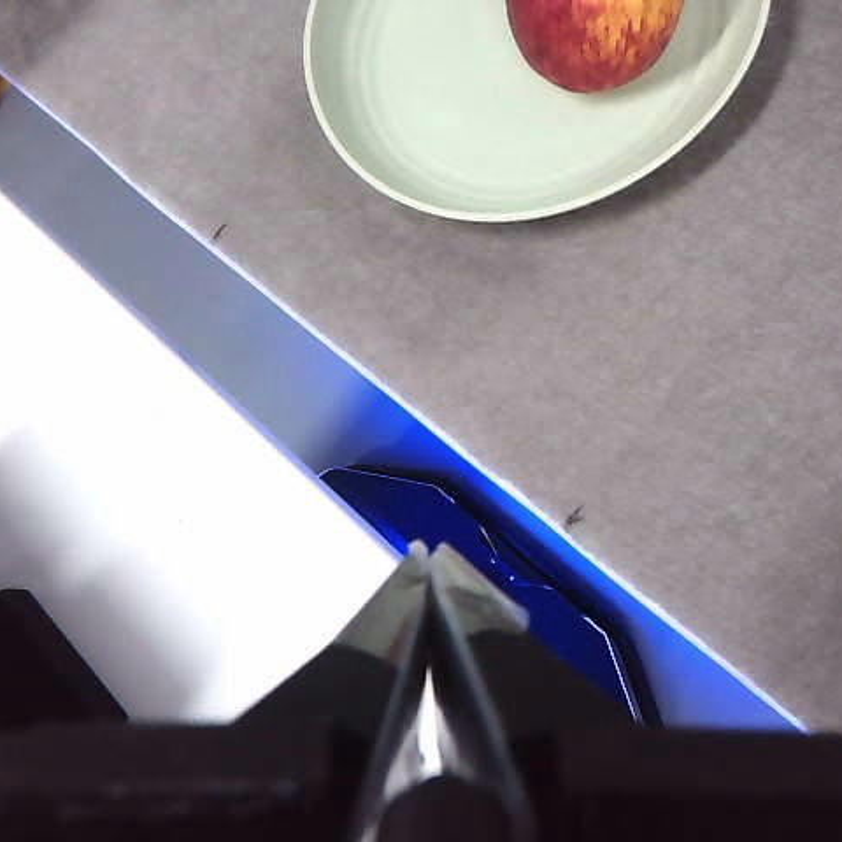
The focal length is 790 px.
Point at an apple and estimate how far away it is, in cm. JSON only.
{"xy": [593, 35], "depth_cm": 29.7}
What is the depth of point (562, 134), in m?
0.346
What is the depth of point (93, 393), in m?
0.389
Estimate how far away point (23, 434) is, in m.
0.396
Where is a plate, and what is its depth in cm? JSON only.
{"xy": [453, 106], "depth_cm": 36.5}
